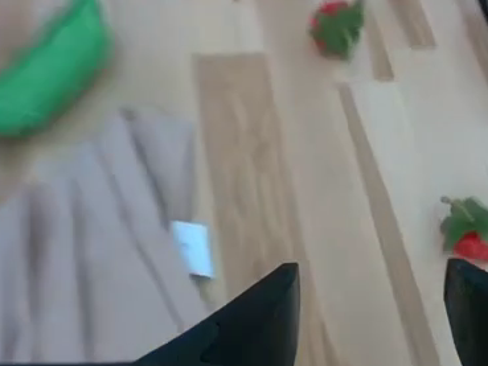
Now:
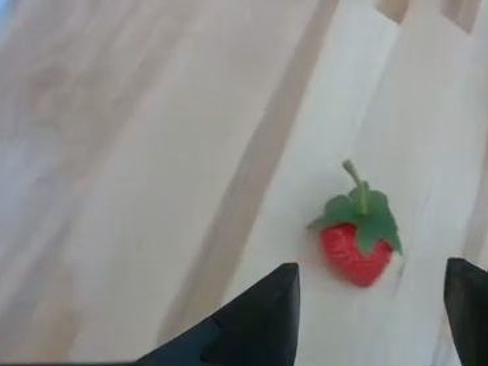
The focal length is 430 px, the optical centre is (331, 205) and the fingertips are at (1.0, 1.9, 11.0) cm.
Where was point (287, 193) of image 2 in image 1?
[417, 237]
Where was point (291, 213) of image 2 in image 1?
[426, 247]
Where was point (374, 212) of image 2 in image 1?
[476, 214]
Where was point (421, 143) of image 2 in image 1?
[461, 142]
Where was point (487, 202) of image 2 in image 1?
out of view
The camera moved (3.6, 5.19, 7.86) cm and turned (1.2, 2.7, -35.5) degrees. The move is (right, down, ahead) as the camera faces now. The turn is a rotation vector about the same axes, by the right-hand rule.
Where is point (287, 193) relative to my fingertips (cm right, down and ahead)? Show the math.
Same point in image 1: (417, 237)
Lens distortion: small
Without the rotation = (417, 237) rotated by (-1.2, -2.7, 35.5) degrees = (361, 283)
Disparity in y = 283 - 193 = 90 px
Pixels from centre = 283 - 205 = 78 px
Depth = (focal length * move down - pixels from centre * move ahead) / disparity = (430 * 5.19 - 78 * 7.86) / 90 = (2231.7 - 613.08) / 90 = 1618.62 / 90 = 18.0 cm
Right of the camera = (x - centre x) * depth / focal length = (287 - 331) * 18.0 / 430 = -1.8 cm
Down from the camera = (y - centre y) * depth / focal length = (193 - 205) * 18.0 / 430 = -0.5 cm
Offset = (right, down, depth) - fingertips = (-1.8, -0.5, 18.0) - (1.0, 1.9, 11.0) = (-2.8, -2.4, 7.0) cm
Is that point where the fingertips would close? no
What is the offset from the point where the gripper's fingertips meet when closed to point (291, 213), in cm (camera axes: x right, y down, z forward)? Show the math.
Same point in image 1: (426, 247)
Lens distortion: small
Without the rotation = (426, 247) rotated by (-1.2, -2.7, 35.5) degrees = (362, 296)
Disparity in y = 296 - 213 = 83 px
Pixels from centre = 296 - 205 = 91 px
Depth = (focal length * move down - pixels from centre * move ahead) / disparity = (430 * 5.19 - 91 * 7.86) / 83 = (2231.7 - 715.26) / 83 = 1516.44 / 83 = 18.3 cm
Right of the camera = (x - centre x) * depth / focal length = (291 - 331) * 18.3 / 430 = -1.7 cm
Down from the camera = (y - centre y) * depth / focal length = (213 - 205) * 18.3 / 430 = 0.3 cm
Offset = (right, down, depth) - fingertips = (-1.7, 0.3, 18.3) - (1.0, 1.9, 11.0) = (-2.7, -1.6, 7.3) cm
Is that point where the fingertips would close? no
